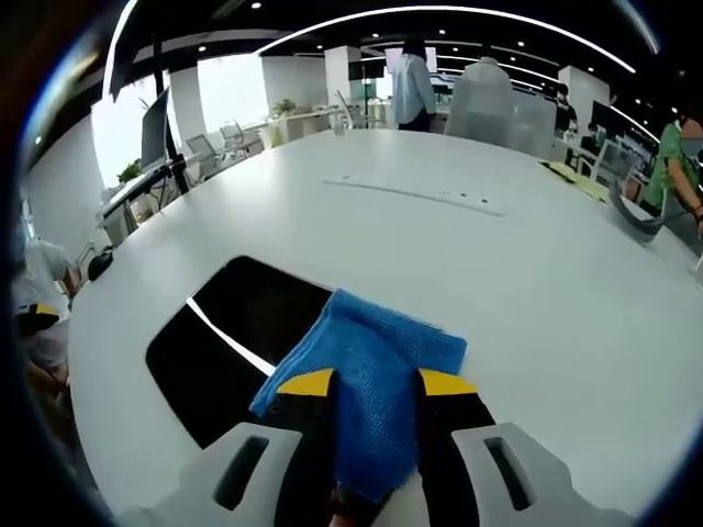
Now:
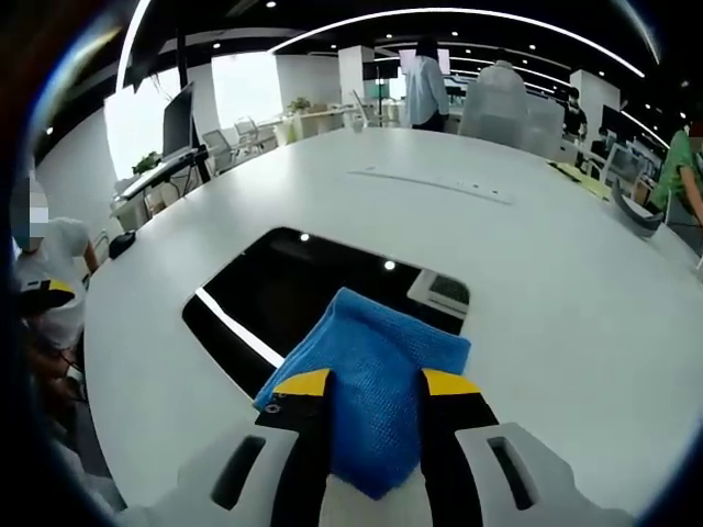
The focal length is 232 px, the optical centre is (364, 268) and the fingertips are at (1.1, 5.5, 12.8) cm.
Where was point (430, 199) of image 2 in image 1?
[412, 213]
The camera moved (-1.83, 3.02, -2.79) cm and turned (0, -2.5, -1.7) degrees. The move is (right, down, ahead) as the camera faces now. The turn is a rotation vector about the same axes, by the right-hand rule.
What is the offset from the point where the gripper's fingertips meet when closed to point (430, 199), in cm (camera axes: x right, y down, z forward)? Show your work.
Match in image 1: (412, 213)
Lens distortion: too large to triangulate
Estimated depth ~ 31.2 cm
Right of the camera ~ 9.4 cm
Down from the camera ~ -9.9 cm
Offset = (right, down, depth) - fingertips = (9.4, -9.9, 31.2) - (1.1, 5.5, 12.8) = (8.3, -15.4, 18.4) cm
Between the fingers? no
